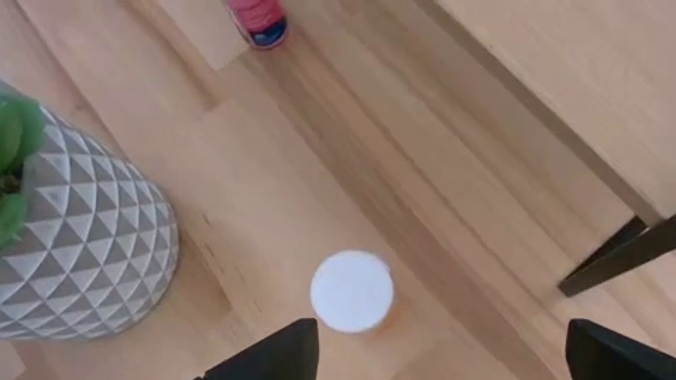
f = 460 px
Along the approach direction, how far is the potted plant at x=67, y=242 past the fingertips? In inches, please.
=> 4.7 in or so.
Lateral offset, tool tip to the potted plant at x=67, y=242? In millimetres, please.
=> Best guess: 179 mm to the left.
